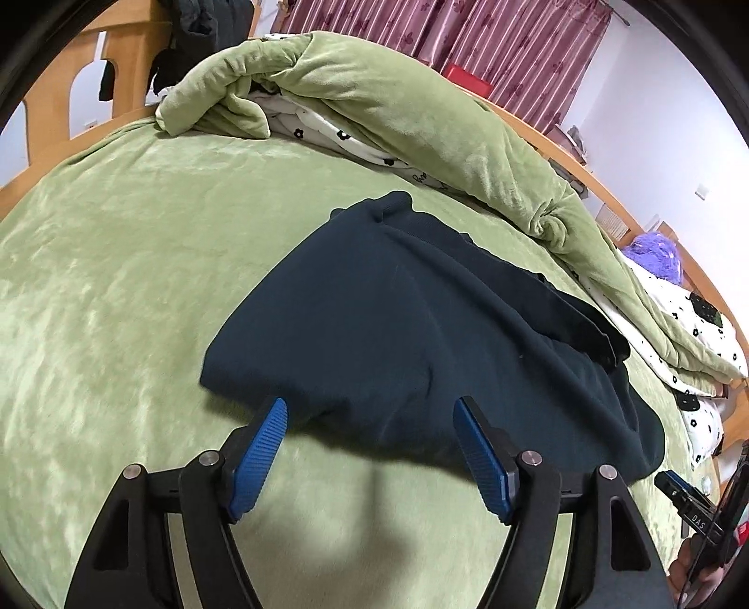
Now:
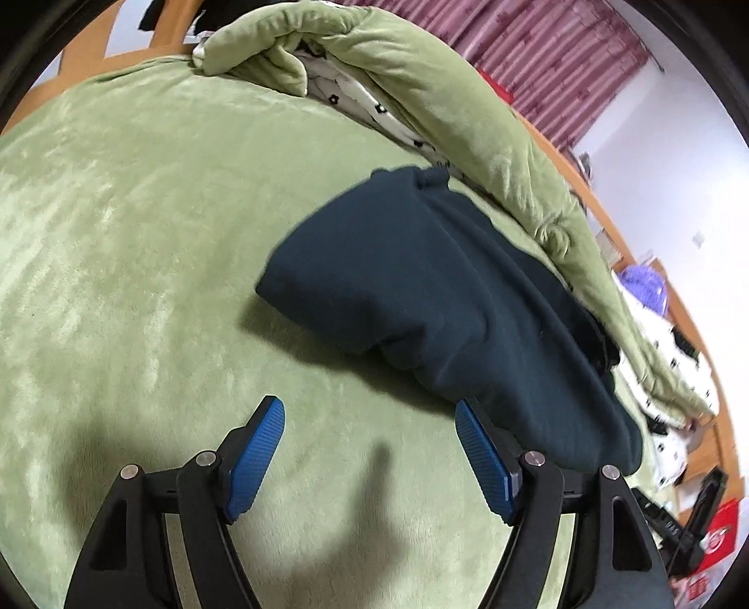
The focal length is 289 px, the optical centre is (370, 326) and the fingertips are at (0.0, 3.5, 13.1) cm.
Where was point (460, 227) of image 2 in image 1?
[423, 258]
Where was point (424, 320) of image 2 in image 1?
[345, 396]
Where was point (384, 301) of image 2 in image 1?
[303, 383]
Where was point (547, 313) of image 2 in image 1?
[525, 335]
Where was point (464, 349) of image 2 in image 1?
[404, 408]
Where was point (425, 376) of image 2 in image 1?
[366, 439]
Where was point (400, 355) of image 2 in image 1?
[339, 423]
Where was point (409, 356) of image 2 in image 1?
[347, 424]
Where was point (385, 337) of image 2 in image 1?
[315, 412]
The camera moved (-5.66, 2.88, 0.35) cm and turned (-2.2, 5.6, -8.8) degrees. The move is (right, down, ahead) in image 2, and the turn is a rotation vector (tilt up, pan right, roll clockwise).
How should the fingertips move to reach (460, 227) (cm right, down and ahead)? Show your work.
In image 1: (423, 258)
Lens distortion: too large to triangulate
Estimated depth ~ 25.3 cm
Right of the camera ~ 8.5 cm
Down from the camera ~ -9.3 cm
From the fingertips = (right, down, depth) - fingertips = (8.5, -9.3, 25.3) - (0.0, 3.5, 13.1) = (8.5, -12.8, 12.2) cm
Would closing now pinch that exact spot? no
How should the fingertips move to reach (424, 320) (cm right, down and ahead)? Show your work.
In image 1: (345, 396)
Lens distortion: small
Corrected for the turn = (345, 396) rotated by (2.2, -5.6, 8.8) degrees = (307, 379)
Shift in x = 307 - 424 = -117 px
Pixels from centre = 307 - 370 = -63 px
Depth = (focal length * move right - pixels from centre * move ahead) / shift = (289 * (-5.66) - (-63) * 0.35) / (-117) = (-1635.74 - (-22.05)) / (-117) = -1613.69 / (-117) = 13.8 cm
Right of the camera = (x - centre x) * depth / focal length = (424 - 370) * 13.8 / 289 = 2.6 cm
Down from the camera = (y - centre y) * depth / focal length = (320 - 326) * 13.8 / 289 = -0.3 cm
From the fingertips = (right, down, depth) - fingertips = (2.6, -0.3, 13.8) - (0.0, 3.5, 13.1) = (2.6, -3.8, 0.7) cm
Would closing now pinch that exact spot? no
